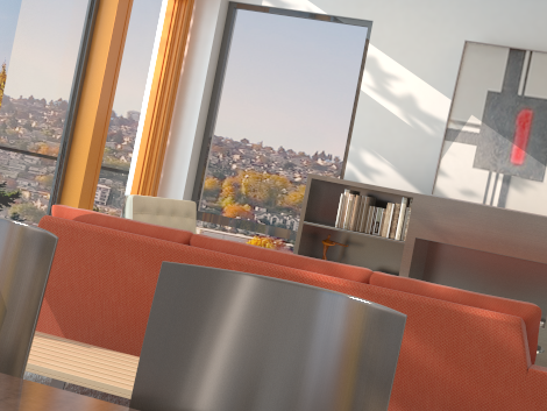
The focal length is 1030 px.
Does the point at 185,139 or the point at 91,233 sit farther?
the point at 185,139

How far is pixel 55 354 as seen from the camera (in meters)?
3.87

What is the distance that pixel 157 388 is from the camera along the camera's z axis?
6.38 feet

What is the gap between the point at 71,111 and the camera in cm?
822

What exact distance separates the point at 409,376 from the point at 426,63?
5.30 m

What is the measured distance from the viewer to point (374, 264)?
869cm

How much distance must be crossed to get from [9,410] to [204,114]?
7790mm

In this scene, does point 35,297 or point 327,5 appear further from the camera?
point 327,5

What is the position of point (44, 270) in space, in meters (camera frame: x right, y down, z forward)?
(-0.44, 0.12, 2.04)

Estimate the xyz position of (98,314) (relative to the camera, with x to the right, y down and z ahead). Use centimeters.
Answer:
(-71, 44, 432)

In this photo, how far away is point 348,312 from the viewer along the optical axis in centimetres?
191

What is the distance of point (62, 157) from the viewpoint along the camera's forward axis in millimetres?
8228

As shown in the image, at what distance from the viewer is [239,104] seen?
30.9 ft

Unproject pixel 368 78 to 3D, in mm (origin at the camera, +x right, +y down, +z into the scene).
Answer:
(824, -1104, 8910)

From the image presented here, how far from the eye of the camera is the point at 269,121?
9.31 m

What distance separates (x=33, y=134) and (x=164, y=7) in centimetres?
191

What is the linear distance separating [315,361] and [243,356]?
0.46ft

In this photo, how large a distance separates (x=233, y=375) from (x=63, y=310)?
2533mm

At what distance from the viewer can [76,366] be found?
12.3 feet

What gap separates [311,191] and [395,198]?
0.76m

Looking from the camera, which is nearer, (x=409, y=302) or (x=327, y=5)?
(x=409, y=302)

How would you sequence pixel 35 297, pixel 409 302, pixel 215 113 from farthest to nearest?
pixel 215 113, pixel 409 302, pixel 35 297

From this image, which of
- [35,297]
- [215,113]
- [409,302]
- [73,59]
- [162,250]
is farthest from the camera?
[215,113]
